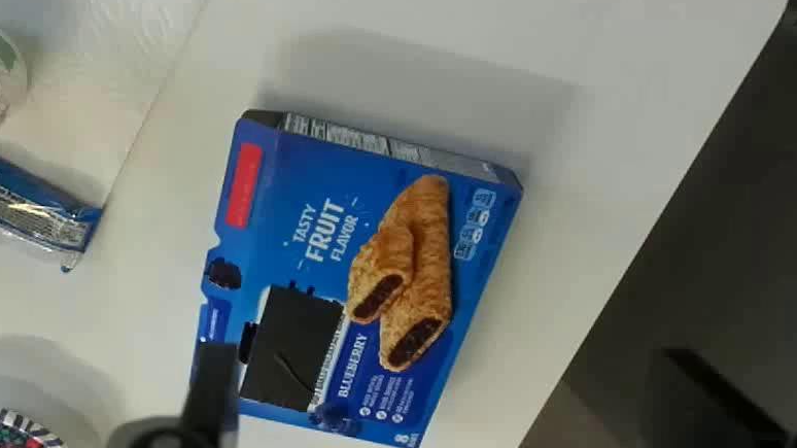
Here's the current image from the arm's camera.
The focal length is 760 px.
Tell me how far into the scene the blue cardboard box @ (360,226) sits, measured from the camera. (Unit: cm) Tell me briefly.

The blue cardboard box @ (360,226) has a depth from the camera of 43.5 cm.

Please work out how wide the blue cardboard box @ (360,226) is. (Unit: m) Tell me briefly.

The width across the blue cardboard box @ (360,226) works out to 0.165 m.

